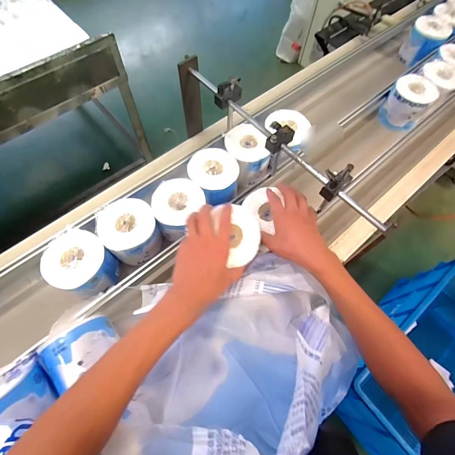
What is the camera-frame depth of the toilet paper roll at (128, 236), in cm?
60.2
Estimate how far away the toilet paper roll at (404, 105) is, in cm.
81.5
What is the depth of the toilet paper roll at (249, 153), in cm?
69.5
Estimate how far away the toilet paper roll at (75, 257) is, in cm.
56.8
